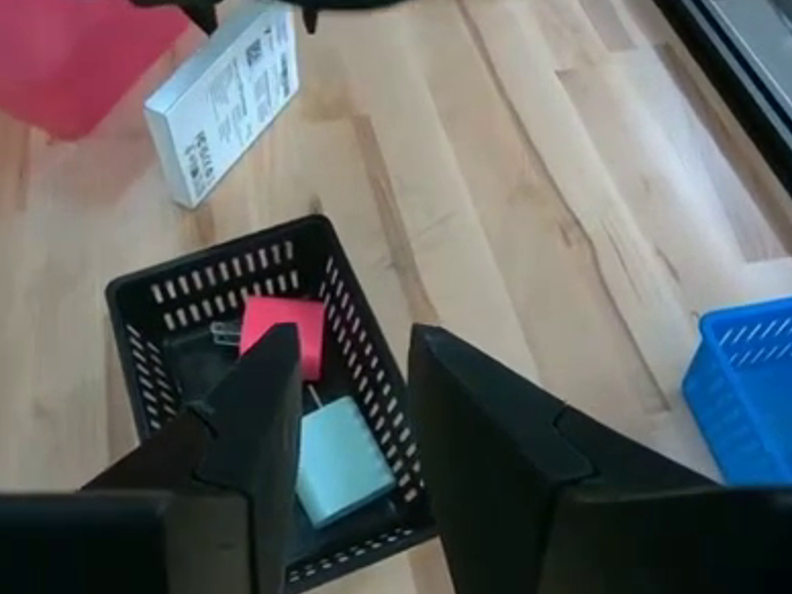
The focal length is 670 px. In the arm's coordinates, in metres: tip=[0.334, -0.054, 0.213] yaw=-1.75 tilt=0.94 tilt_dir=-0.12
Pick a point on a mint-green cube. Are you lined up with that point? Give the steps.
Mint-green cube: at (343, 460)
Going straight down, the gripper lands at: (366, 545)
Error right in the picture: about -0.009 m
Error up in the picture: about 0.037 m
Picture right, in the arm's axes = (cos(yaw), sin(yaw)) = (cos(-1.75), sin(-1.75)) = (-0.178, -0.984)
Picture up, in the arm's axes = (-sin(yaw), cos(yaw)) = (0.984, -0.178)
Move = error right * picture right + error up * picture up = -0.009 * (-0.178, -0.984) + 0.037 * (0.984, -0.178) = (0.038, 0.002) m
New position = tip + move = (0.334, -0.054) + (0.038, 0.002) = (0.372, -0.052) m
Distance to move = sqrt(0.038^2 + 0.002^2) = 0.038 m
Lined up (within 0.02 m)? 0.038 >= 0.02, so no
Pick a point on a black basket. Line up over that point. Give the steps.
Black basket: at (143, 323)
Going straight down, the gripper lands at: (366, 545)
Error right in the picture: about -0.108 m
Error up in the picture: about 0.107 m
Picture right, in the arm's axes = (cos(yaw), sin(yaw)) = (cos(-1.75), sin(-1.75)) = (-0.178, -0.984)
Picture up, in the arm's axes = (-sin(yaw), cos(yaw)) = (0.984, -0.178)
Move = error right * picture right + error up * picture up = -0.108 * (-0.178, -0.984) + 0.107 * (0.984, -0.178) = (0.125, 0.087) m
New position = tip + move = (0.334, -0.054) + (0.125, 0.087) = (0.459, 0.033) m
Distance to move = sqrt(0.125^2 + 0.087^2) = 0.152 m
Lined up to begin with (within 0.02 m)? 0.152 >= 0.02, so no
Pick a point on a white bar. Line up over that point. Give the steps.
White bar: at (229, 96)
Going straight down, the gripper lands at: (366, 545)
Error right in the picture: about -0.067 m
Error up in the picture: about 0.235 m
Picture right, in the arm's axes = (cos(yaw), sin(yaw)) = (cos(-1.75), sin(-1.75)) = (-0.178, -0.984)
Picture up, in the arm's axes = (-sin(yaw), cos(yaw)) = (0.984, -0.178)
Move = error right * picture right + error up * picture up = -0.067 * (-0.178, -0.984) + 0.235 * (0.984, -0.178) = (0.243, 0.024) m
New position = tip + move = (0.334, -0.054) + (0.243, 0.024) = (0.577, -0.030) m
Distance to move = sqrt(0.243^2 + 0.024^2) = 0.244 m
Lined up to begin with (within 0.02 m)? 0.244 >= 0.02, so no
